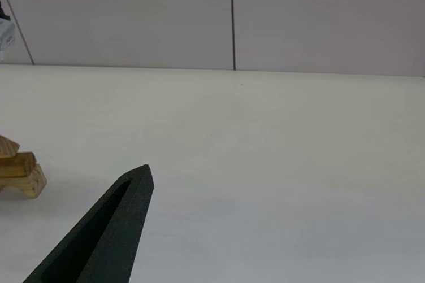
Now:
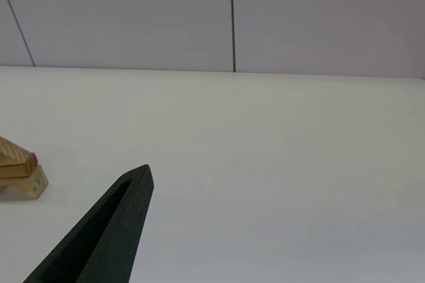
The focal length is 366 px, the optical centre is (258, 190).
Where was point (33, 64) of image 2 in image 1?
[31, 62]
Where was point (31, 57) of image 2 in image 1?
[30, 55]
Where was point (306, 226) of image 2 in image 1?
[306, 226]
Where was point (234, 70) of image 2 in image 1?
[233, 68]
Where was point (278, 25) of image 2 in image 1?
[278, 23]
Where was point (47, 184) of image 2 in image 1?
[46, 184]
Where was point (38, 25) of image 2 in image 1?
[37, 23]
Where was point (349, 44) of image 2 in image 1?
[350, 42]
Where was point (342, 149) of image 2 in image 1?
[342, 148]
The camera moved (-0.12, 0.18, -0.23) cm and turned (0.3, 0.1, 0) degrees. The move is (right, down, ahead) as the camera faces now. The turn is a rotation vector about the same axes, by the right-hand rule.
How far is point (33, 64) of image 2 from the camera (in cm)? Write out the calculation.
Same point in image 1: (31, 62)
Lens distortion: small
With the camera's turn undone = (31, 62) rotated by (-0.3, -0.1, 0) degrees = (31, 64)
Parallax in x = 31 - 33 = -2 px, too small to triangulate
Depth by eye ≈ 64.9 cm
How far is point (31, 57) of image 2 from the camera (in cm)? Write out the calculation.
Same point in image 1: (30, 55)
Lens distortion: small
With the camera's turn undone = (30, 55) rotated by (-0.3, -0.1, 0) degrees = (30, 57)
Parallax in x = 30 - 31 = -1 px, too small to triangulate
Depth by eye ≈ 63.8 cm
